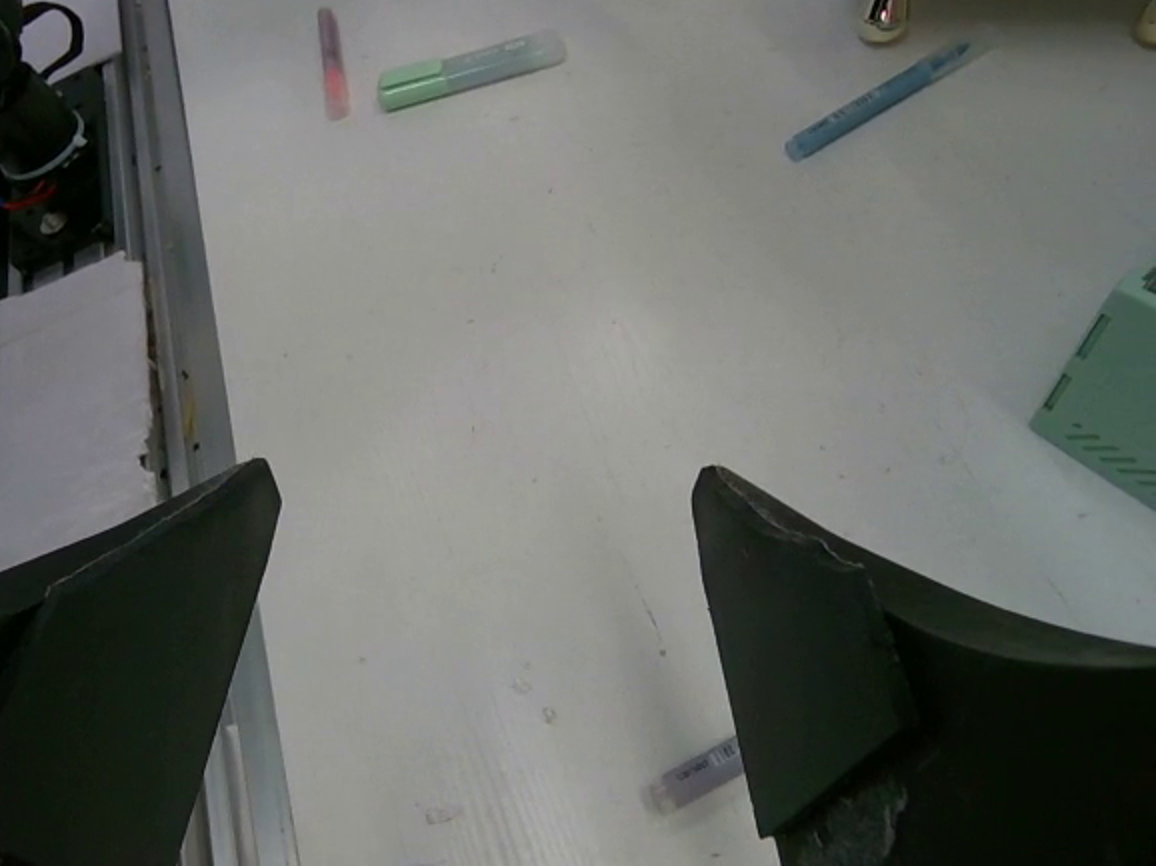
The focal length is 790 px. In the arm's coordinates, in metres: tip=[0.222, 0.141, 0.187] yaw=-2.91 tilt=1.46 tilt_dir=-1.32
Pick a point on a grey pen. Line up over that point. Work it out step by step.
Grey pen: at (697, 773)
Spot straight below the gripper: (600, 685)
Error right in the image ≈ 0.032 m
Error up in the image ≈ -0.031 m
Image right, in the arm's axes = (cos(yaw), sin(yaw)) = (cos(-2.91), sin(-2.91)) = (-0.973, -0.230)
Image up, in the arm's axes = (-sin(yaw), cos(yaw)) = (0.230, -0.973)
Move = error right × image right + error up × image up = 0.032 × (-0.973, -0.230) + (-0.031) × (0.230, -0.973) = (-0.038, 0.023) m
Target = tip + move = (0.222, 0.141) + (-0.038, 0.023) = (0.184, 0.164) m
Distance to move = √((-0.038)² + 0.023²) = 0.044 m
Already lined up (within 0.02 m)? 0.044 ≥ 0.02, so no
